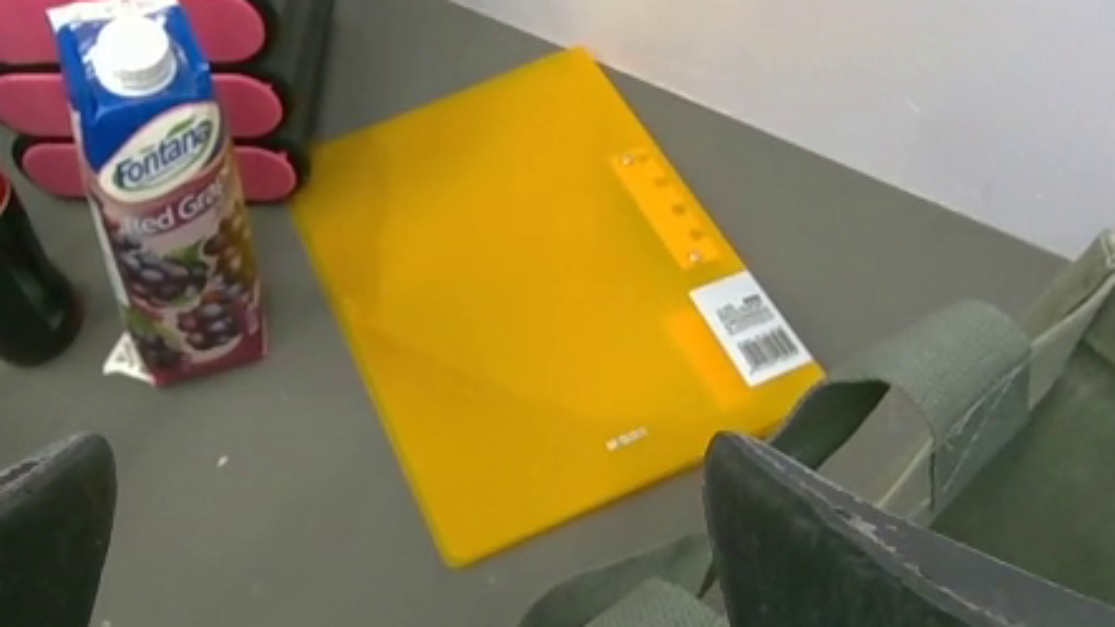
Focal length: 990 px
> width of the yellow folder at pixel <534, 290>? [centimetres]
I'd say 24.1 cm.
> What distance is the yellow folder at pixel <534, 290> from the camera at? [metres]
Somewhere near 0.615 m.
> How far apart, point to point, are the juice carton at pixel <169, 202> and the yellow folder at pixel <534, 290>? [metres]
approx 0.244 m
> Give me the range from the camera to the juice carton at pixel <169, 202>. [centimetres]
Estimated at 46.3 cm.
